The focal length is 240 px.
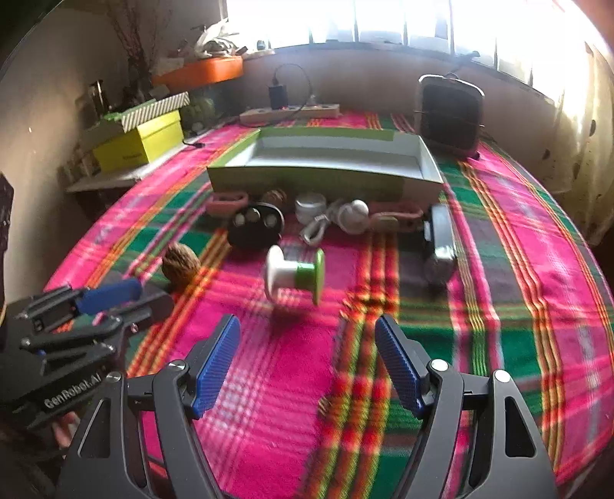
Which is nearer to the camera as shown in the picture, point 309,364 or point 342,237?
point 309,364

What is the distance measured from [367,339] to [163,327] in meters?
0.134

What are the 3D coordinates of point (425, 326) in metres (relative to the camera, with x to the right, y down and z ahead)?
(0.073, 0.041, 0.125)

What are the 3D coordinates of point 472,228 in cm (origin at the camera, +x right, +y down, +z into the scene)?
(15.9, -2.7, 18.3)

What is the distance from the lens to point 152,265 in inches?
7.24

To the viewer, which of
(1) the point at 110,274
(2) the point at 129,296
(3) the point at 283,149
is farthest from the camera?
(3) the point at 283,149

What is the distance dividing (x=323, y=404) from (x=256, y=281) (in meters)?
0.093

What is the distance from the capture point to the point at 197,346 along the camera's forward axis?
0.085 metres

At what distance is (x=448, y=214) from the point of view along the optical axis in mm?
158

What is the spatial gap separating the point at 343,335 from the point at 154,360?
12.1 cm

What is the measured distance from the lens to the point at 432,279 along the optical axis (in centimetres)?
14.4

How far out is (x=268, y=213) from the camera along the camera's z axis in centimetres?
18.2

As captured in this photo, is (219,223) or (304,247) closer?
(304,247)

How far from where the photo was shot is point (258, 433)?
92 millimetres

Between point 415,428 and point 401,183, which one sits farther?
point 401,183

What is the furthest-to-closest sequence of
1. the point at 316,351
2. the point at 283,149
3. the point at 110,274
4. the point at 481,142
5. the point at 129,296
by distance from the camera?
the point at 481,142, the point at 283,149, the point at 110,274, the point at 129,296, the point at 316,351

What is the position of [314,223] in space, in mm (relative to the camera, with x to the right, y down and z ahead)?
(7, -27, 184)

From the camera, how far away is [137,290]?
153 mm

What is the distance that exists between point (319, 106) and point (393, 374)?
23.51 inches

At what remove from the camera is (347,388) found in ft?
0.349

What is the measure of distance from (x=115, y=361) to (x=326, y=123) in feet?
1.732

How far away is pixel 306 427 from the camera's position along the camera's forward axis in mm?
93

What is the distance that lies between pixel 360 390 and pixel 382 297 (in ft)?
0.202
